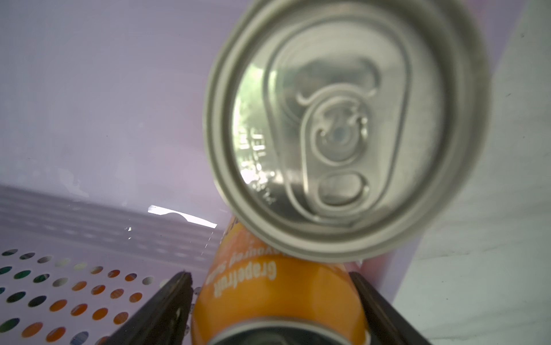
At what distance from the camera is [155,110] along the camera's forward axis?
5.84 inches

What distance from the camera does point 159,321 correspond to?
68 mm

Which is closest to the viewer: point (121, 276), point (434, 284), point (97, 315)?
point (97, 315)

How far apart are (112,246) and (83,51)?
0.495ft

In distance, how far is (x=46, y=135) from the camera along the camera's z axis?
0.509 ft

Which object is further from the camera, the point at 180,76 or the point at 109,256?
the point at 109,256

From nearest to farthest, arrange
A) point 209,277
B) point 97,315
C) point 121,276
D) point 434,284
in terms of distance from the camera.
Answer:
point 209,277
point 97,315
point 121,276
point 434,284

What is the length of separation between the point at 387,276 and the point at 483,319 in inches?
8.43

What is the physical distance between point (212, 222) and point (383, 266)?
0.432 feet

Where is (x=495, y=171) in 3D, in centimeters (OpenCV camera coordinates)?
(18.2, -0.1, 15.5)

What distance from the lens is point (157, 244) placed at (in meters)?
0.18

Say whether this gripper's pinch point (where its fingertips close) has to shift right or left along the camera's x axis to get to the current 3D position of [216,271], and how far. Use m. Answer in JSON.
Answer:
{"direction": "left", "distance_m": 0.019}

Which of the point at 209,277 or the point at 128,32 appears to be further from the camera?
the point at 128,32

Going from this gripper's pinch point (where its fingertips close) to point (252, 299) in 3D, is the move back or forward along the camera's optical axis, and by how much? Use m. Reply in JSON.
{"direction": "back", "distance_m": 0.040}

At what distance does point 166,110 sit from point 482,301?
0.33 metres

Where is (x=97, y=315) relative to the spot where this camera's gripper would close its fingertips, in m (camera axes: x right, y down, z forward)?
(-0.118, 0.041, 0.037)

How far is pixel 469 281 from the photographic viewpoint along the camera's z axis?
0.594ft

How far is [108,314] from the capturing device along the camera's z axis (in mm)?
134

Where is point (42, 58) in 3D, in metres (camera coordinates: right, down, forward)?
(-0.166, -0.078, 0.141)

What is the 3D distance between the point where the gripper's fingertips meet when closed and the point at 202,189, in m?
0.10

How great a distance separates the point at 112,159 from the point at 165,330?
0.14 meters

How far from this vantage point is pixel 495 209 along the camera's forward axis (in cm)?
16.3

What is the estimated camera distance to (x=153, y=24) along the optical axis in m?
0.13

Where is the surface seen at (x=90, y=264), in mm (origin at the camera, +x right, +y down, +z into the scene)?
(-151, 73, 164)

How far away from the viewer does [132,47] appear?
0.453ft

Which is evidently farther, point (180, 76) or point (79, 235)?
point (79, 235)

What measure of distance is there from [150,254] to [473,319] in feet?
1.05
